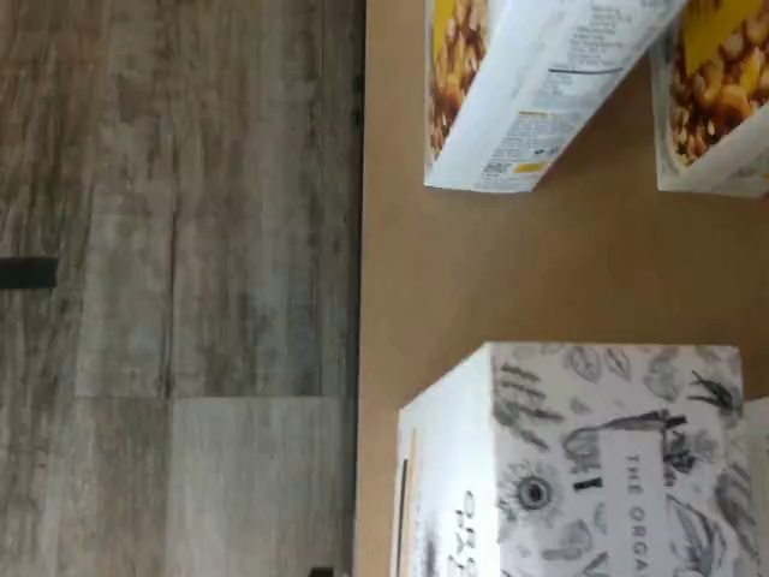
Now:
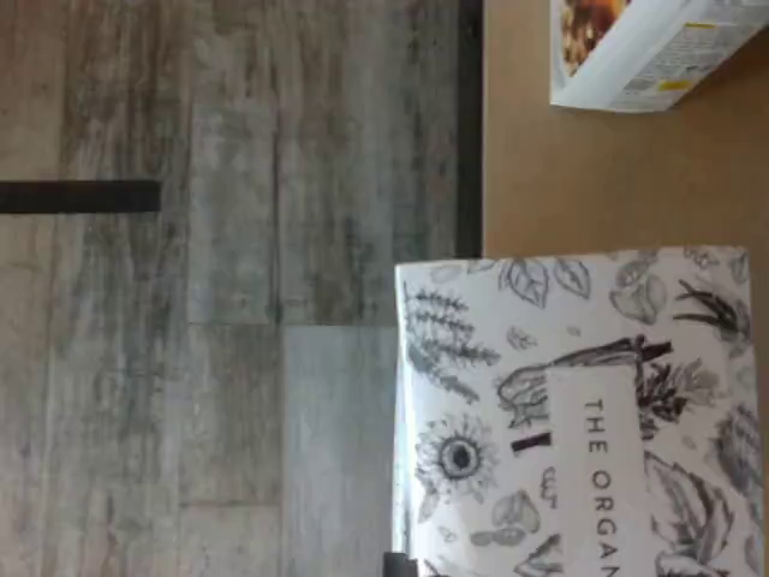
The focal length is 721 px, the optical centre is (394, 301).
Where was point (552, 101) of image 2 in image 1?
[425, 182]
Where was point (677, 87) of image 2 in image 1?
[532, 169]
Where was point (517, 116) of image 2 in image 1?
[392, 195]
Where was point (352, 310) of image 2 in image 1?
[244, 382]
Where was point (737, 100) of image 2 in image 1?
[595, 183]
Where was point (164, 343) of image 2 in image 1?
[49, 418]
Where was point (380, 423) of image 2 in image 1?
[268, 496]
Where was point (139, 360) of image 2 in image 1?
[24, 434]
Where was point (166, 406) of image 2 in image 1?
[48, 482]
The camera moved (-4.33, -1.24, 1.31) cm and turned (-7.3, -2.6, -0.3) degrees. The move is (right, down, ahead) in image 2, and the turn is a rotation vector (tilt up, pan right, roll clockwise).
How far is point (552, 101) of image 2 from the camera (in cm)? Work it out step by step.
In image 1: (425, 182)
Lens distortion: small
Corrected for the turn = (425, 182) rotated by (7.3, 2.6, 0.3) degrees = (460, 85)
Shift in x = 460 - 552 = -92 px
Pixels from centre = 460 - 394 = 66 px
Depth = (focal length × move right - pixels from centre × move ahead) / shift = (721 × (-4.33) - 66 × 1.31) / (-92) = (-3121.93 - 86.46) / (-92) = -3208.39 / (-92) = 34.9 cm
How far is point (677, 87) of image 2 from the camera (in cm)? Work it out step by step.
In image 1: (532, 169)
Lens distortion: small
Corrected for the turn = (532, 169) rotated by (7.3, 2.6, 0.3) degrees = (572, 70)
Shift in x = 572 - 677 = -105 px
Pixels from centre = 572 - 394 = 178 px
Depth = (focal length × move right - pixels from centre × move ahead) / shift = (721 × (-4.33) - 178 × 1.31) / (-105) = (-3121.93 - 233.18) / (-105) = -3355.11 / (-105) = 32.0 cm
